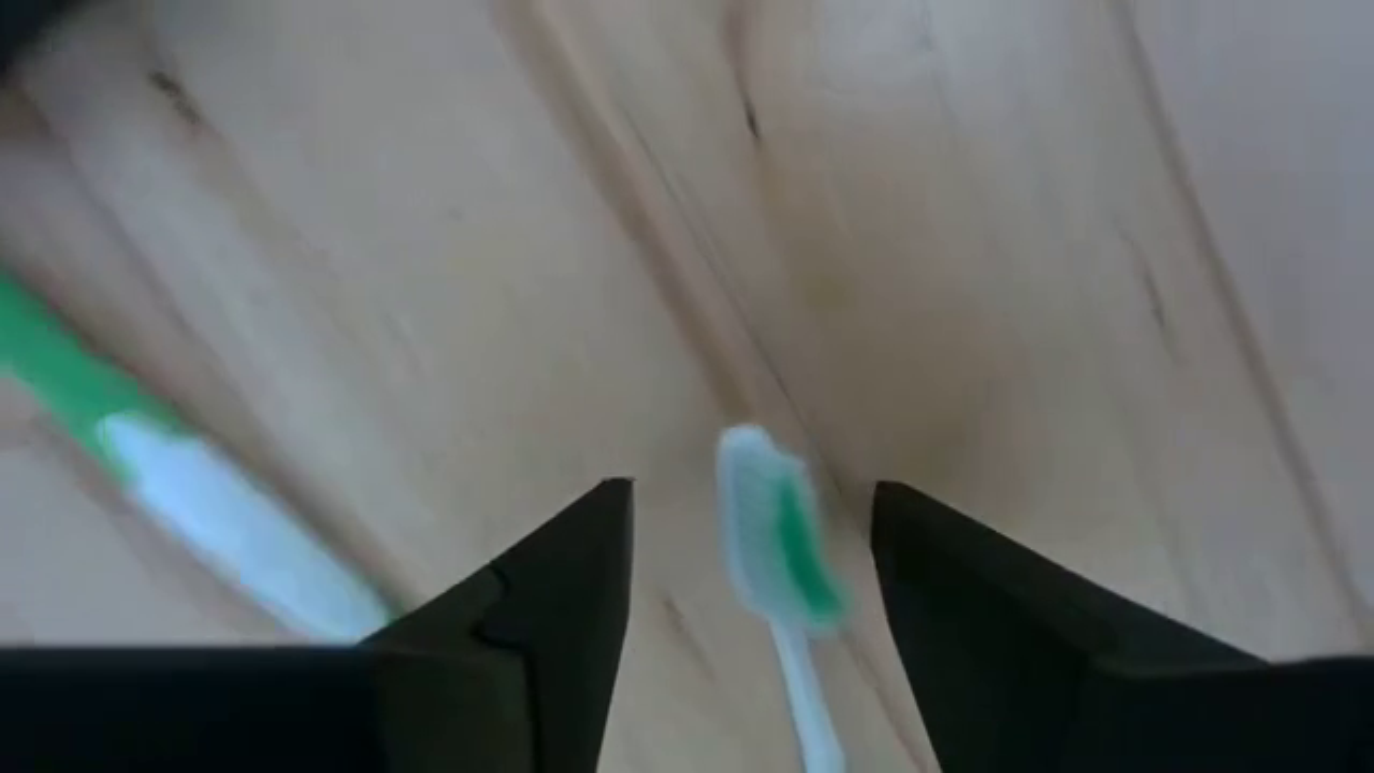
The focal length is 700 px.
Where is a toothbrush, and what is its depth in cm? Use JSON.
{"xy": [187, 486], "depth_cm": 12.2}
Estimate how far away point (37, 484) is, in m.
0.14
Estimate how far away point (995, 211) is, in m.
0.10
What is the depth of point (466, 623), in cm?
6.3
